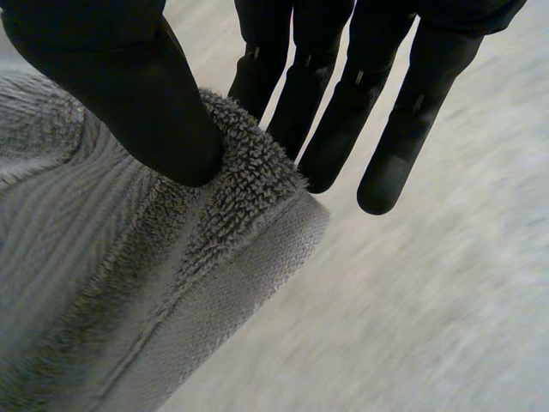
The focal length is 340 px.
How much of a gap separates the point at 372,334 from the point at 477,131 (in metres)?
0.358

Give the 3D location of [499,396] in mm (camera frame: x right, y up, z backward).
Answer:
(325, -276, -477)

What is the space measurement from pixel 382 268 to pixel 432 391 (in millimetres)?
186

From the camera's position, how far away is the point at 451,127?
0.536m

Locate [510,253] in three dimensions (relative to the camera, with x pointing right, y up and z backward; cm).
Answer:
(36.7, -7.7, -51.3)

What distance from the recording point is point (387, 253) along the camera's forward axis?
19.93 inches

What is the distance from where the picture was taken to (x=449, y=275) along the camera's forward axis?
50.4 cm

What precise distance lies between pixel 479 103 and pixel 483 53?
8.8cm

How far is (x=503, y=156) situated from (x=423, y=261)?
0.216 metres

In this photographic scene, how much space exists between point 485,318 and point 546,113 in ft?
1.142

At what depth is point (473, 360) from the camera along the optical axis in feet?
1.602

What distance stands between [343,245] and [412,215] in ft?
0.385

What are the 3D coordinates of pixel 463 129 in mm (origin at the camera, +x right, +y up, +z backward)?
(307, 118, -536)

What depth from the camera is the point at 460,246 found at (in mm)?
512

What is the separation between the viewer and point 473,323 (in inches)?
19.50

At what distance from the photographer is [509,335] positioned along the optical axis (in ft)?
1.626

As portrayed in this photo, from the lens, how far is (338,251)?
1.655ft

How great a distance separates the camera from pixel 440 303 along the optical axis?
498mm
